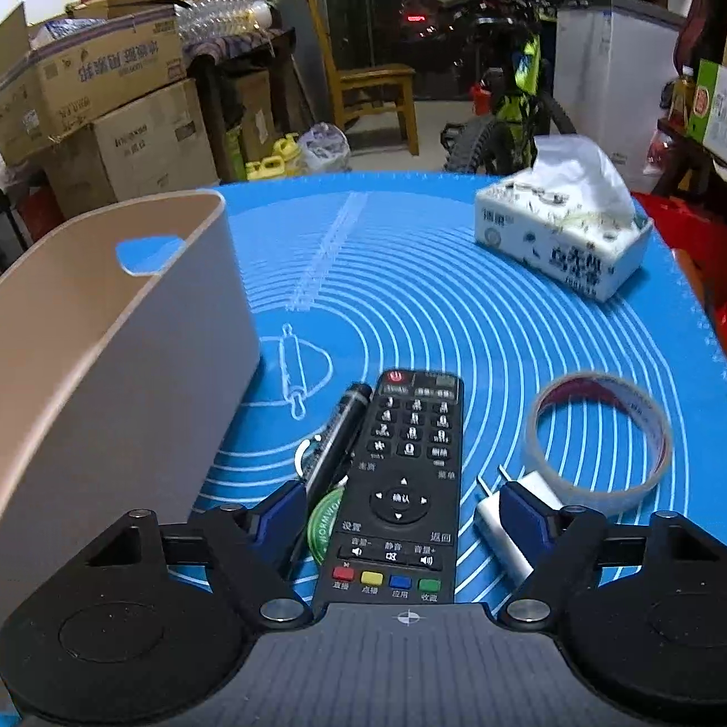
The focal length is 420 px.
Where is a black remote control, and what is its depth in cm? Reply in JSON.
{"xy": [404, 476], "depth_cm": 17.6}
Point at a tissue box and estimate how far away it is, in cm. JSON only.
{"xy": [561, 246], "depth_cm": 28.9}
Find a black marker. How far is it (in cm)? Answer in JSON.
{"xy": [335, 441], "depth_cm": 20.8}
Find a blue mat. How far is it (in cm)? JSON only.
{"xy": [410, 302], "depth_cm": 30.6}
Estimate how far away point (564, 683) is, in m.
0.04
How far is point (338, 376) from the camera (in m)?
0.26
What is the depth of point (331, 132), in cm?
149.0
